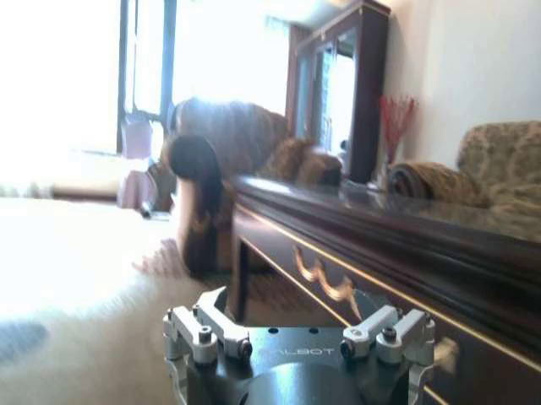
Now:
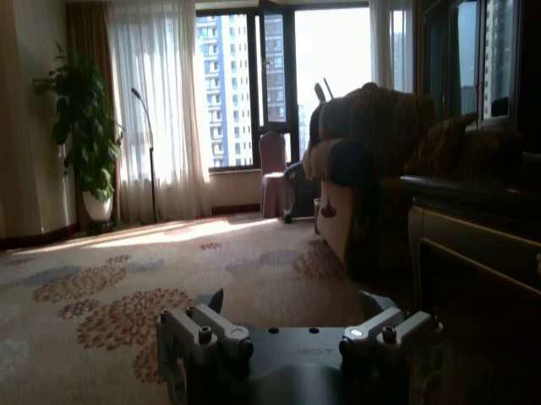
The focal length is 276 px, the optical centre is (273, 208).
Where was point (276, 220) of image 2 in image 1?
[133, 212]
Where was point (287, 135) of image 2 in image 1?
[157, 124]
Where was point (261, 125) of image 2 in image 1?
[128, 109]
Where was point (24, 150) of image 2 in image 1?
out of view
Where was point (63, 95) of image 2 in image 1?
out of view
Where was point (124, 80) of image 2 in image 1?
out of view
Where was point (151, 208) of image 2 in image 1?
out of view
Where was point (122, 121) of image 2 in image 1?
out of view
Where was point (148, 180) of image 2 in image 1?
out of view
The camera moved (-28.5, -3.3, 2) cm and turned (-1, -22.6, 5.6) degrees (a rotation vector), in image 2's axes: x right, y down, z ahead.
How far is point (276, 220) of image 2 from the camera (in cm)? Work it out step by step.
In image 1: (133, 212)
Lens distortion: small
Corrected for the turn = (133, 212) rotated by (1, 22.6, -5.6) degrees = (253, 214)
Parallax in x = 253 − 276 = -23 px
Pixels from centre = 253 − 273 = -20 px
Depth = (focal length × move right − pixels from centre × move ahead) ÷ parallax = (276 × (-28.5) − (-20) × 2) ÷ (-23) = (-7866 − (-40)) ÷ (-23) = -7826 ÷ (-23) = 340.3 cm
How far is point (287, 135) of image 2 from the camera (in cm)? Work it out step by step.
In image 1: (157, 124)
Lens distortion: small, but non-square pixels can throw off triangulation
Estimated depth ≈ 422.3 cm
